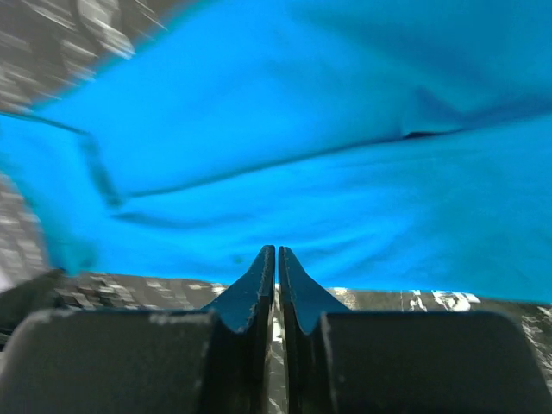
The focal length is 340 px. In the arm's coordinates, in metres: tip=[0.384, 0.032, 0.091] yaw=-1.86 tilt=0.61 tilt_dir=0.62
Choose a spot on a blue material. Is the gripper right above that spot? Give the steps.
Blue material: pixel (254, 129)
Where the gripper would land: (340, 183)
Offset right in the picture ≈ -0.061 m
Offset up in the picture ≈ 0.027 m
Picture right, in the arm's axes = (cos(yaw), sin(yaw)) = (cos(-1.86), sin(-1.86)) = (-0.285, -0.958)
Picture up, in the arm's axes = (-sin(yaw), cos(yaw)) = (0.958, -0.285)
Move = offset right × picture right + offset up × picture up = -0.061 × (-0.285, -0.958) + 0.027 × (0.958, -0.285) = (0.043, 0.051) m
Target = tip + move = (0.384, 0.032) + (0.043, 0.051) = (0.427, 0.083) m
Distance to move = √(0.043² + 0.051²) = 0.067 m
Lined up (within 0.02 m)? 0.067 ≥ 0.02, so no
